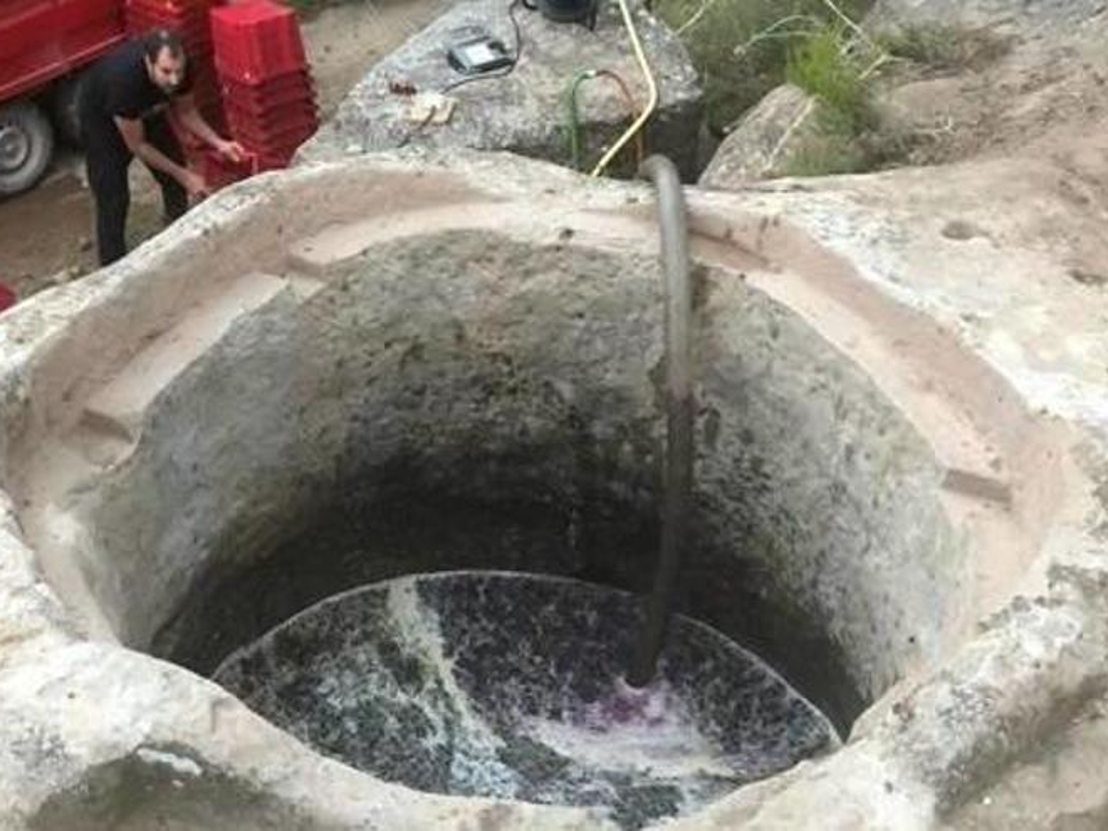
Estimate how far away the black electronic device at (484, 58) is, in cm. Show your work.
Edge pixels: (447, 63), (509, 49)
Actual span ≈ 22.2 cm
Apparent span = √((509 − 447)² + (63 − 49)²) = 64 px
Focal length ≈ 1810 px
Distance from the camera = focal length × actual span / apparent span = 1810 × 22.2 / 64 = 627.8 cm
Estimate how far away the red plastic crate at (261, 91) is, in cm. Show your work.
Edge pixels: (221, 97), (314, 88)
Actual span ≈ 33.2 cm
Apparent span = √((314 − 221)² + (97 − 88)²) = 93 px
Distance from the camera = focal length × actual span / apparent span = 1810 × 33.2 / 93 = 646.2 cm
